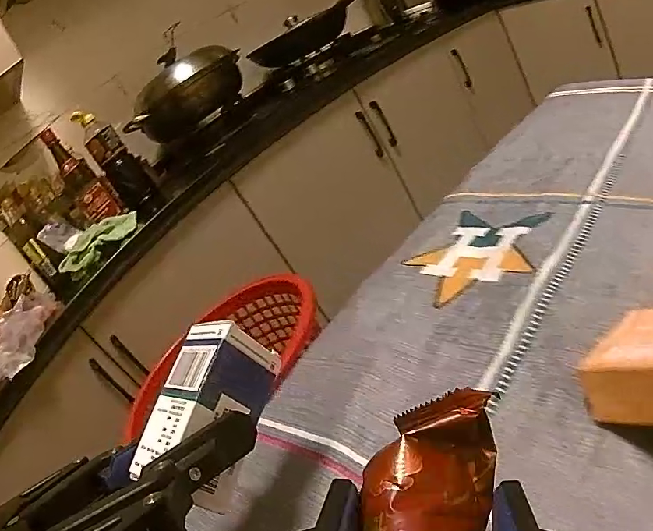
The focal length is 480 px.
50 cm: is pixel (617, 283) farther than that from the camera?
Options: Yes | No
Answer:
No
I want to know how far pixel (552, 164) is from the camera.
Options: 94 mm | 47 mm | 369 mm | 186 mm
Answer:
369 mm
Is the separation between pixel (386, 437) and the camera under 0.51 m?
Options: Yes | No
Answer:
Yes
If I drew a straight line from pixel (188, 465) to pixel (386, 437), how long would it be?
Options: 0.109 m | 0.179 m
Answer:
0.109 m
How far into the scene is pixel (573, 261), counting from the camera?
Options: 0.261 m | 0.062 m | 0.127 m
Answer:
0.261 m
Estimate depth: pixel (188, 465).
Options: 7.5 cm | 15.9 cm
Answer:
15.9 cm
